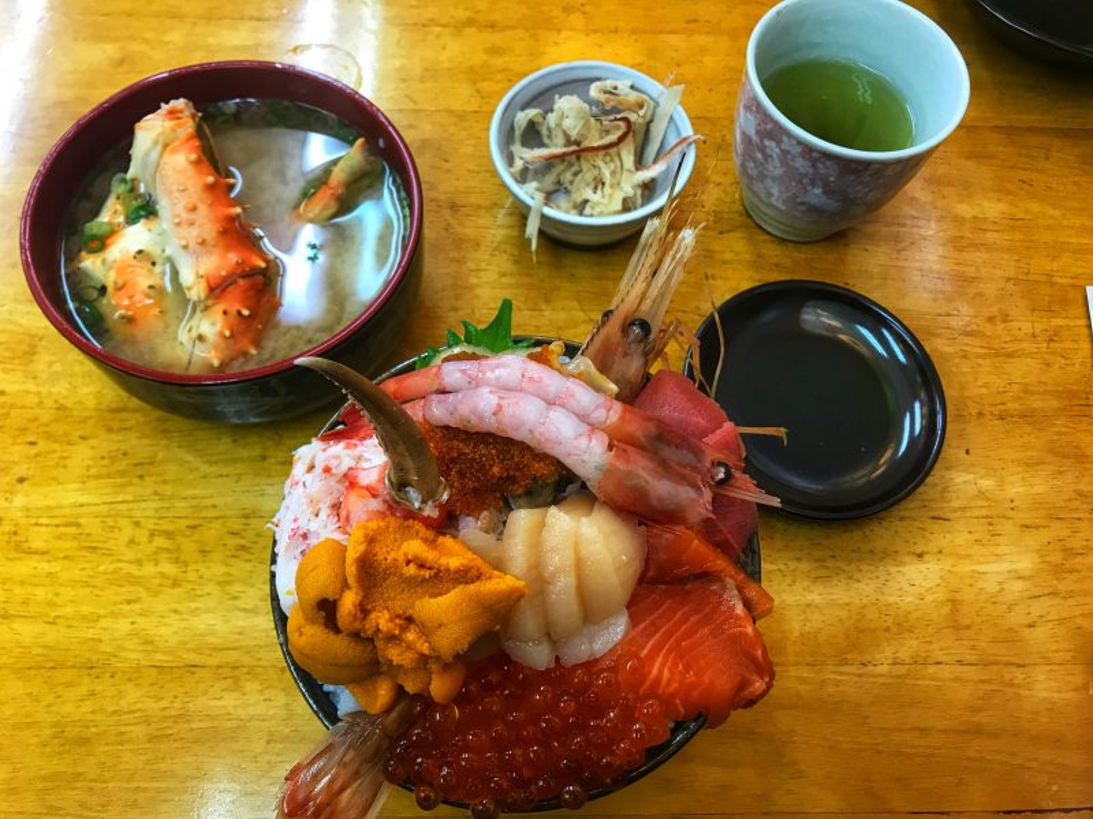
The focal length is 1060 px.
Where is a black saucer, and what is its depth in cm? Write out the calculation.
Position in the image: (827, 396)
Opposite edges: (737, 295), (911, 489)
Size in pixels = sqrt((911 - 737)**2 + (489 - 295)**2) = 261 px
Physical size ~ 9.3 cm
Depth = focal length * physical size / size in pixels = 1060 * 9.3 / 261 = 37.8 cm
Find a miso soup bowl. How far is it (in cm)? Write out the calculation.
Position in the image: (238, 385)
Opposite edges: (63, 137), (388, 352)
Size in pixels = sqrt((388 - 63)**2 + (352 - 137)**2) = 390 px
Physical size ~ 12.8 cm
Depth = focal length * physical size / size in pixels = 1060 * 12.8 / 390 = 34.8 cm
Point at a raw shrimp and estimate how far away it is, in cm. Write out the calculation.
Position in the image: (571, 401)
Opposite edges: (383, 382), (741, 462)
Size in pixels = sqrt((741 - 383)**2 + (462 - 382)**2) = 367 px
Physical size ~ 10.6 cm
Depth = focal length * physical size / size in pixels = 1060 * 10.6 / 367 = 30.6 cm
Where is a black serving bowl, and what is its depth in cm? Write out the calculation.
Position in the image: (331, 710)
Opposite edges: (269, 595), (704, 718)
Size in pixels = sqrt((704 - 269)**2 + (718 - 595)**2) = 452 px
Physical size ~ 13.0 cm
Depth = focal length * physical size / size in pixels = 1060 * 13.0 / 452 = 30.5 cm
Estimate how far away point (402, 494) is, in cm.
29.5
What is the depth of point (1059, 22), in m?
0.451
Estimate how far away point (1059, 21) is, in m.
0.451
